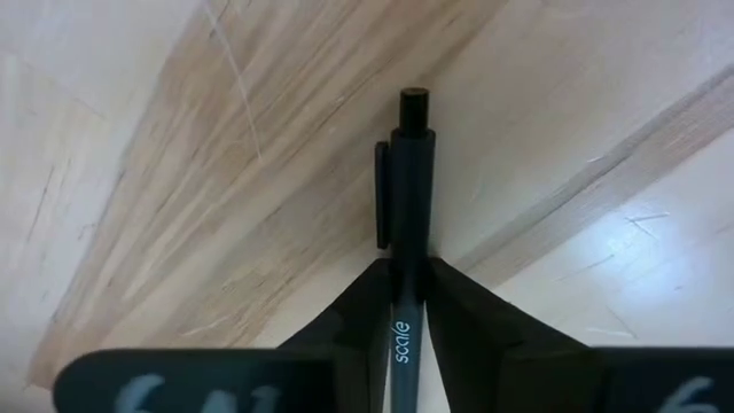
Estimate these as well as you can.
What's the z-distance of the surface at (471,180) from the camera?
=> Roughly 3.5 inches.
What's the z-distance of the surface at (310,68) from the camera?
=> Roughly 3.1 inches.
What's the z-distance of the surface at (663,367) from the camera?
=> Roughly 1.4 inches.
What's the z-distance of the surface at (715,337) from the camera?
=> Roughly 4.4 inches.
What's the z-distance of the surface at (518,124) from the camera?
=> Roughly 3.2 inches.
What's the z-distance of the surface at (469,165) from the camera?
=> Roughly 3.4 inches.
